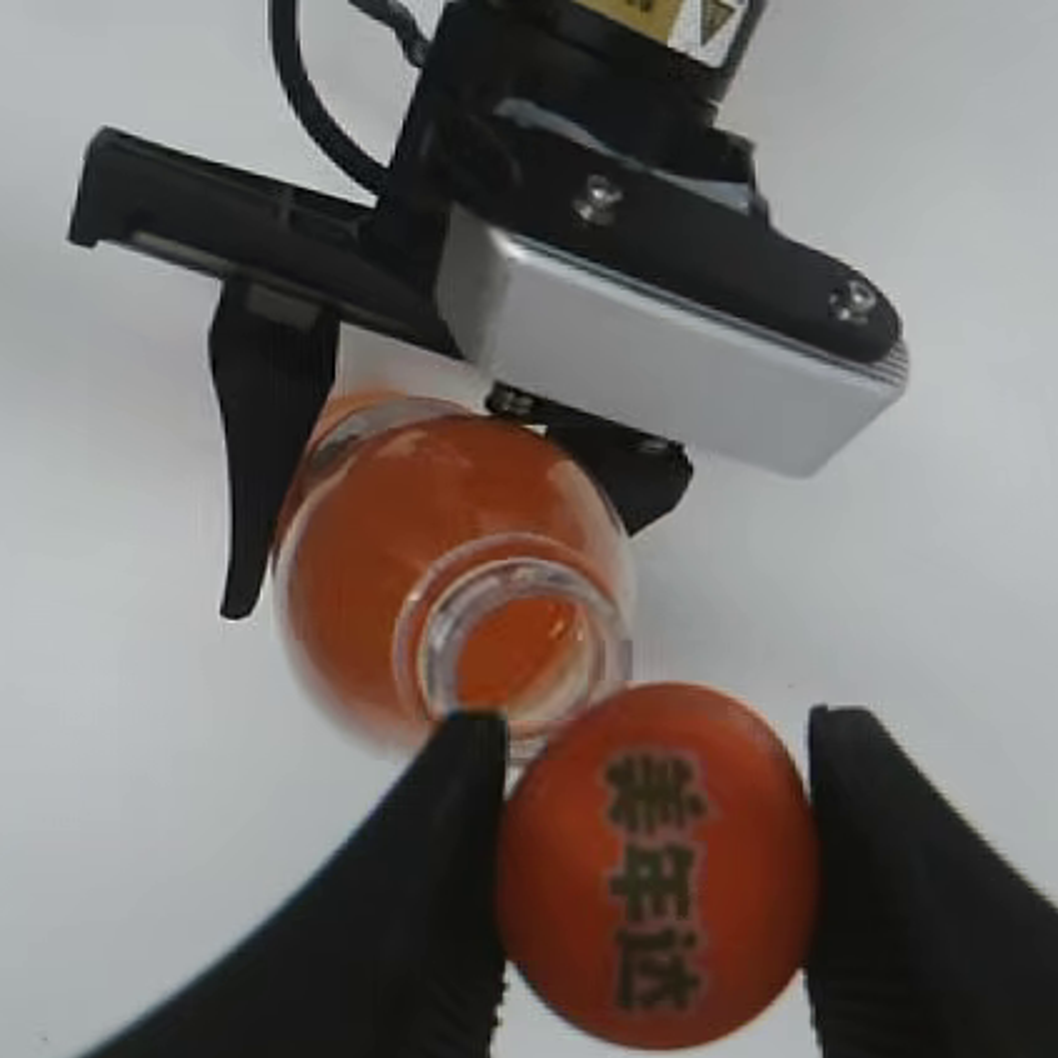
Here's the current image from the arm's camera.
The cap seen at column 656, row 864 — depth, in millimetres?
98 millimetres, roughly.
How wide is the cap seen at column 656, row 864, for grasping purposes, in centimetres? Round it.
It's about 3 centimetres across.
